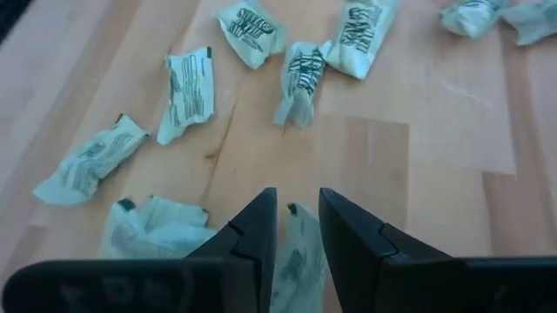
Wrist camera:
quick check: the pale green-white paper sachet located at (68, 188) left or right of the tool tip left
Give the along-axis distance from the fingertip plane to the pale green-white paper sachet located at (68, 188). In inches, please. about 1.0 in
